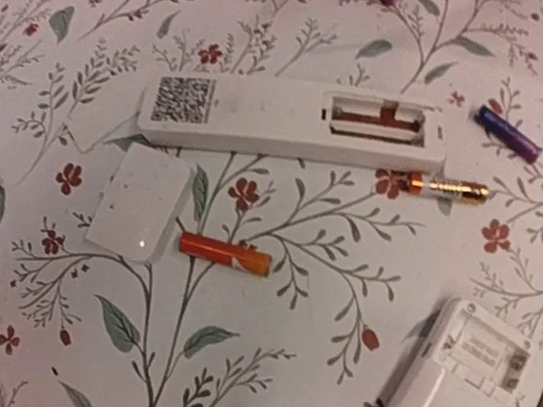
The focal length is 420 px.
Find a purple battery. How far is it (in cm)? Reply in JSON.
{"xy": [486, 117], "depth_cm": 19.7}
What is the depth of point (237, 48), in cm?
21.9
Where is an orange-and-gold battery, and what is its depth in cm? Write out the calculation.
Position in the image: (238, 258)
Edge pixels: (181, 241), (270, 266)
Apparent size = √((270 − 181)² + (266 − 241)²) = 92 px
True size ≈ 4.2 cm
Distance from the camera = focal length × true size ÷ apparent size = 420 × 4.2 ÷ 92 = 19.2 cm
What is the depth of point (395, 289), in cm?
19.0
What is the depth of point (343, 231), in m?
0.196
